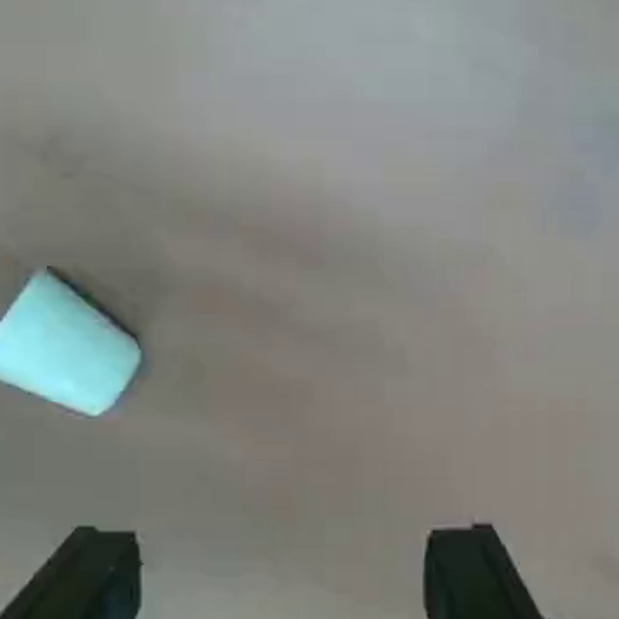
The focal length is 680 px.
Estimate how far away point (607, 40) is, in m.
0.423
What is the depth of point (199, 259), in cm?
46.1
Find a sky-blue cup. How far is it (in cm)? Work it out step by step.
Position in the image: (53, 346)
Edge pixels: (4, 315), (119, 394)
Apparent span = sqrt((119 - 4)^2 + (394 - 315)^2) = 140 px
Real span: about 8.4 cm
Depth = focal length * real span / apparent span = 680 * 8.4 / 140 = 40.8 cm
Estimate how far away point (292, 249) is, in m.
0.460
